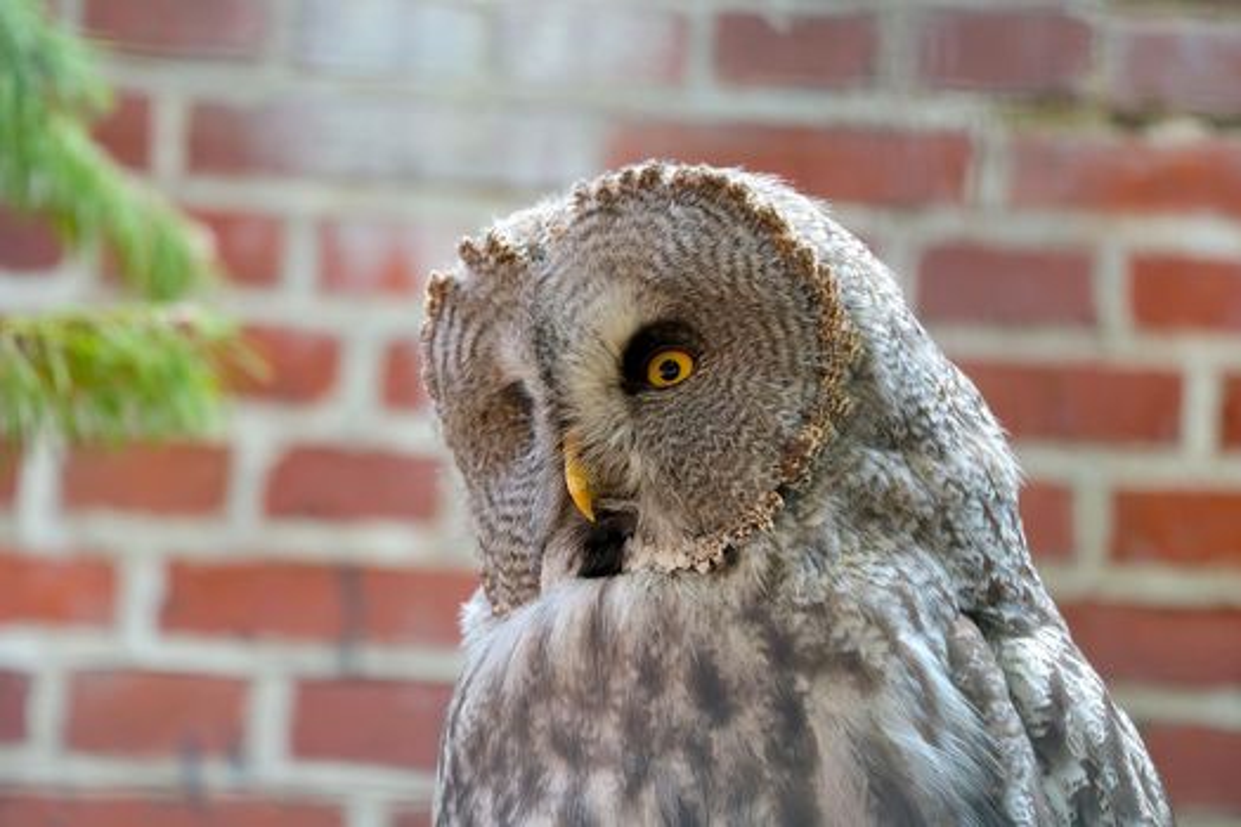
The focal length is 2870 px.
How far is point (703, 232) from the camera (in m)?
1.272
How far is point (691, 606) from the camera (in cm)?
129.0
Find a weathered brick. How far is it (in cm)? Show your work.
Pixel: (393, 142)
Opposite edges: (190, 133), (596, 147)
Span in the image = √((596 - 190)² + (147 - 133)²) = 406 px
Actual span ≈ 25.0 cm
Depth = focal length × actual span / span in the image = 2870 × 25.0 / 406 = 176.7 cm
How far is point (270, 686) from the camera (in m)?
1.752
